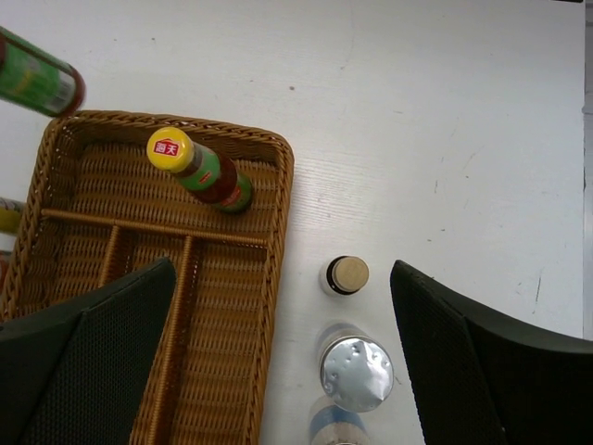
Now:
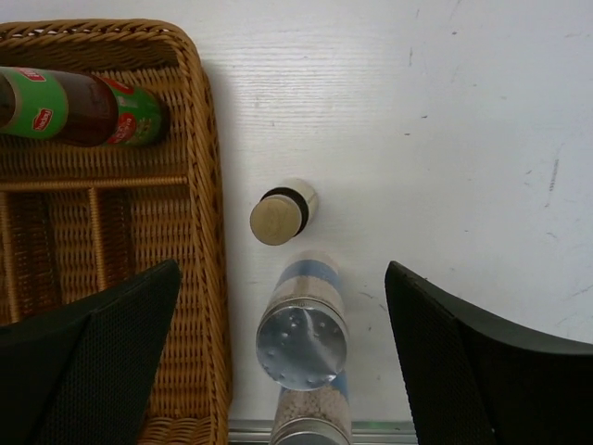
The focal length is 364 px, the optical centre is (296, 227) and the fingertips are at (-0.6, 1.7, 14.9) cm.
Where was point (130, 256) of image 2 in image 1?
[194, 299]
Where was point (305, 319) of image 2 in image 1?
[364, 349]
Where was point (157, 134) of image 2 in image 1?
[242, 207]
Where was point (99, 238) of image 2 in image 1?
[184, 276]
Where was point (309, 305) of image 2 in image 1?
[367, 341]
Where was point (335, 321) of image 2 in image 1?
[385, 356]
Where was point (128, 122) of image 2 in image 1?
[237, 192]
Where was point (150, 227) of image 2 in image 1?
[216, 279]
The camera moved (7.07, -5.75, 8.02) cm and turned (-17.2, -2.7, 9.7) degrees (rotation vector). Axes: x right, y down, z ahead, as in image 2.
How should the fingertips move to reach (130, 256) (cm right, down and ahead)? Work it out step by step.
In image 1: (194, 299)
Lens distortion: small
Corrected for the turn = (194, 299) rotated by (17.2, 2.7, -9.7) degrees = (218, 203)
Disparity in x = 218 - 130 = 88 px
Pixels from centre = 218 - 296 = -78 px
Depth = (focal length * move right - pixels from centre * move ahead) / disparity = (364 * 7.07 - (-78) * 8.02) / 88 = (2573.48 - (-625.56)) / 88 = 3199.04 / 88 = 36.4 cm
Right of the camera ~ -16.8 cm
Down from the camera ~ 2.9 cm
From the fingertips = (right, down, depth) - fingertips = (-16.8, 2.9, 36.4) - (-0.6, 1.7, 14.9) = (-16.2, 1.2, 21.5) cm
If I closed now, would that point be between the fingertips? no
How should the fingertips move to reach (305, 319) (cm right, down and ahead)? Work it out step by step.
In image 1: (364, 349)
Lens distortion: small
Corrected for the turn = (364, 349) rotated by (17.2, 2.7, -9.7) degrees = (388, 223)
Disparity in y = 223 - 319 = -96 px
Pixels from centre = 223 - 227 = -4 px
Depth = (focal length * move down - pixels from centre * move ahead) / disparity = (364 * (-5.75) - (-4) * 8.02) / (-96) = (-2093 - (-32.08)) / (-96) = -2060.92 / (-96) = 21.5 cm
Right of the camera = (x - centre x) * depth / focal length = (305 - 296) * 21.5 / 364 = 0.5 cm
Down from the camera = (y - centre y) * depth / focal length = (319 - 227) * 21.5 / 364 = 5.4 cm
From the fingertips = (right, down, depth) - fingertips = (0.5, 5.4, 21.5) - (-0.6, 1.7, 14.9) = (1.1, 3.7, 6.6) cm
If I closed now, would that point be between the fingertips? no
